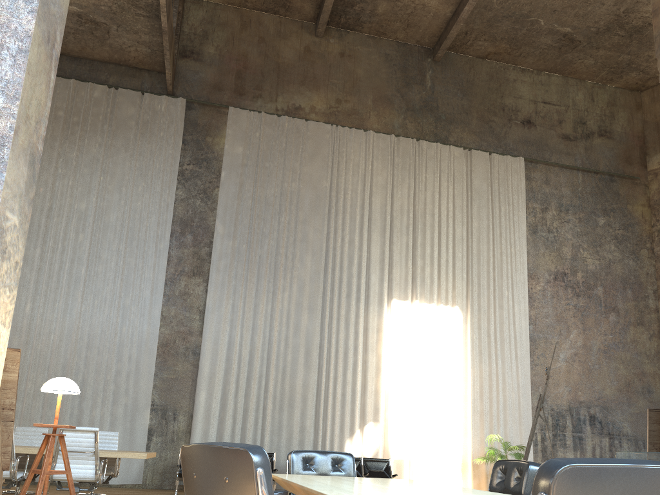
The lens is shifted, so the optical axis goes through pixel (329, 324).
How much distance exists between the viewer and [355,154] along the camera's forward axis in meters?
13.8

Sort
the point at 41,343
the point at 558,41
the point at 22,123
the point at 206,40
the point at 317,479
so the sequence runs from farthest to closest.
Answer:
the point at 558,41 > the point at 206,40 > the point at 41,343 > the point at 22,123 > the point at 317,479

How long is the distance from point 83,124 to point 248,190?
3819mm

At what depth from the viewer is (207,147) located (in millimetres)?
13134

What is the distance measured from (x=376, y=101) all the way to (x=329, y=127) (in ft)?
5.32

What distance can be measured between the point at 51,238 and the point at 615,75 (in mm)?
15248

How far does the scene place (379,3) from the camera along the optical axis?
13742 millimetres

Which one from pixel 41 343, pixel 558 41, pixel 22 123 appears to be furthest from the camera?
pixel 558 41

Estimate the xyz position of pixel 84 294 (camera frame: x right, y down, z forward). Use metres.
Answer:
(-5.07, -0.62, 11.72)

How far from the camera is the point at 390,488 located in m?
3.04

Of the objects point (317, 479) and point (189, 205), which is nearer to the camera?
point (317, 479)

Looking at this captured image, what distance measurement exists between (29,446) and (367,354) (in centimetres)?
711

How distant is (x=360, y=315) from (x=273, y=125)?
16.4ft

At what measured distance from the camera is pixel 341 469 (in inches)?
196

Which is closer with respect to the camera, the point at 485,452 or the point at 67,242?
the point at 67,242

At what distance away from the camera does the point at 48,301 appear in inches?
453

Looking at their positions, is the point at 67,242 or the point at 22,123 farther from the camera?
the point at 67,242

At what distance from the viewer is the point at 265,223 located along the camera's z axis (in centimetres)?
1286

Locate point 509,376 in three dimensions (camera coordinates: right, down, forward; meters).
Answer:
(4.26, 1.25, 13.46)

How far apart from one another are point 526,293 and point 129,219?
952cm

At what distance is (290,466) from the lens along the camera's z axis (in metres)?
4.83

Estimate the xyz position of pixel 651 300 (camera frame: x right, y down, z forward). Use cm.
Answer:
(853, -62, 1504)

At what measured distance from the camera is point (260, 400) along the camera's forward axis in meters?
12.0
